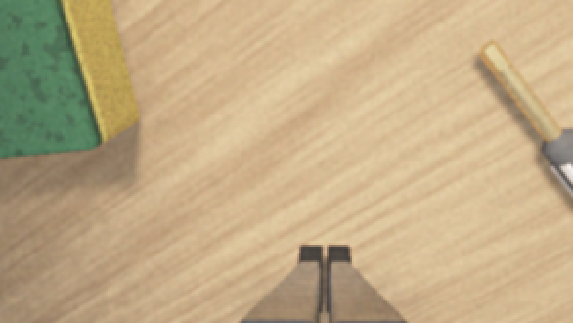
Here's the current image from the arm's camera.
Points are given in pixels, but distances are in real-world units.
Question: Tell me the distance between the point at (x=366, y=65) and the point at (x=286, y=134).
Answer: 41 mm.

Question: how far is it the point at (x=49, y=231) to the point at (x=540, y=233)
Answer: 217 mm.

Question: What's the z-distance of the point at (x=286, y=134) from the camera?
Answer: 196 mm.

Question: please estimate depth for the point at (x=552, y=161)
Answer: 176 mm.

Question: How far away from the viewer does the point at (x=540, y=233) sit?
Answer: 197 mm.

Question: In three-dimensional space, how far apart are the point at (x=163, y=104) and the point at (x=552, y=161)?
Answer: 153 mm.

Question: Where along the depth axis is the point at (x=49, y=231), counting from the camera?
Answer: 222 mm.

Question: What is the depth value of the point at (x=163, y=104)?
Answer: 197 mm.

